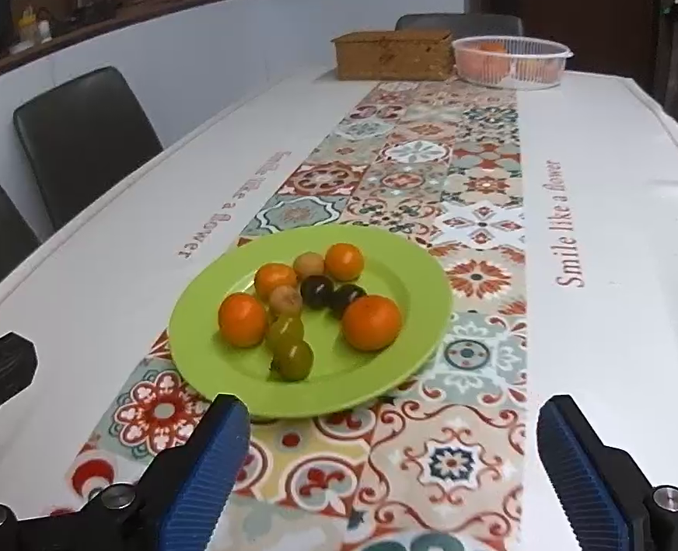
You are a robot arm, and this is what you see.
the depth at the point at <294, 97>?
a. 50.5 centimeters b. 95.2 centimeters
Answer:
b
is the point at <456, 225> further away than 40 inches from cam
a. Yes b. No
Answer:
b
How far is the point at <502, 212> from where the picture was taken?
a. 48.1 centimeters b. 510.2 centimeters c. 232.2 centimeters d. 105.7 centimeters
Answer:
a
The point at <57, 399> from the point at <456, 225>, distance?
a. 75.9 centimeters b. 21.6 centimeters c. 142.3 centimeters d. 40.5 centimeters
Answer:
d
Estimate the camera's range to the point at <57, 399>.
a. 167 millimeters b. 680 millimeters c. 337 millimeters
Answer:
c
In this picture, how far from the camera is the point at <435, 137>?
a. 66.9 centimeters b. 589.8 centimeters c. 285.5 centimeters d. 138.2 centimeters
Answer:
a
